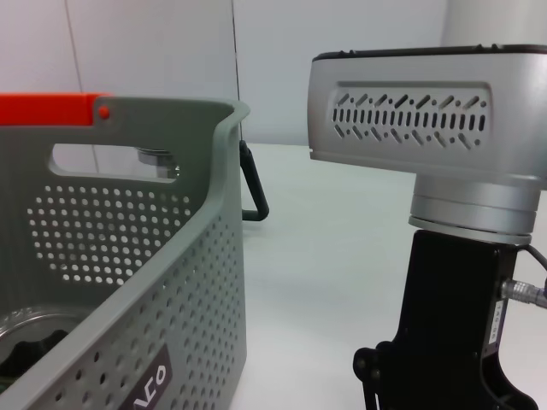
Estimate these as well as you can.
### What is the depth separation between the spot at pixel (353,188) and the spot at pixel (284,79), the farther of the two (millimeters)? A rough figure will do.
185 mm

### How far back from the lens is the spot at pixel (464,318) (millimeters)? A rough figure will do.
213 mm

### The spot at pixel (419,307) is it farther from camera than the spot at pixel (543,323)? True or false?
False

